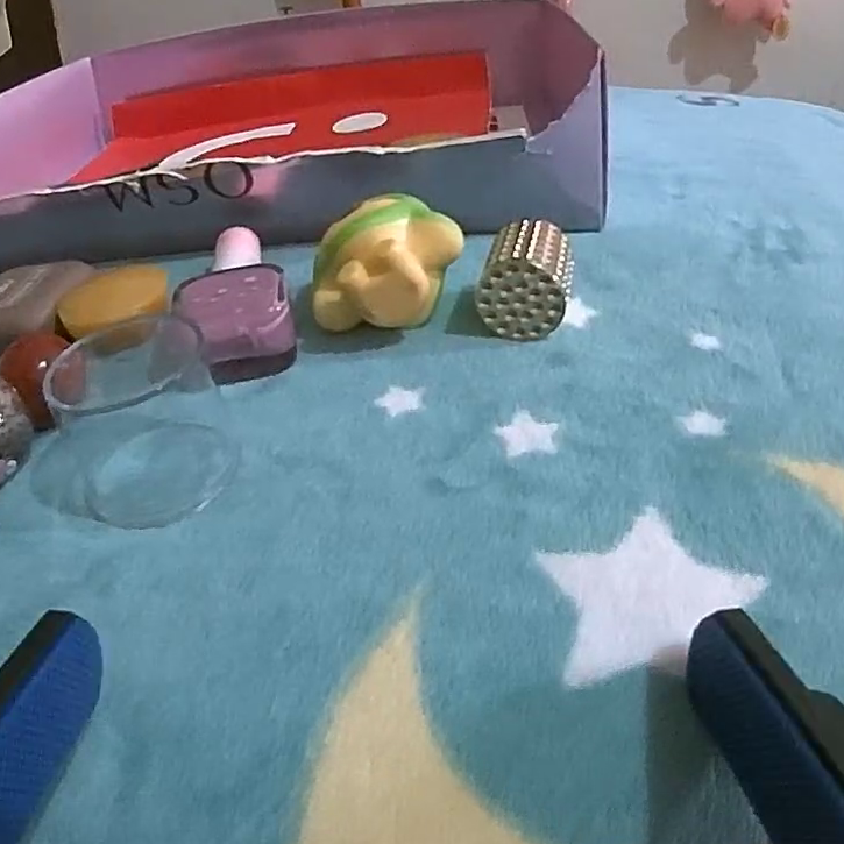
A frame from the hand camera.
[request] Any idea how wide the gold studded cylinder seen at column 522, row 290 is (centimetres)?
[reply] 2.4 centimetres
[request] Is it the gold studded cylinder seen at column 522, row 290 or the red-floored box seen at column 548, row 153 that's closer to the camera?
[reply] The gold studded cylinder
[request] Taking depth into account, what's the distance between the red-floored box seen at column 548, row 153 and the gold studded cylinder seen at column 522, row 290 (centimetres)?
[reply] 7.1 centimetres
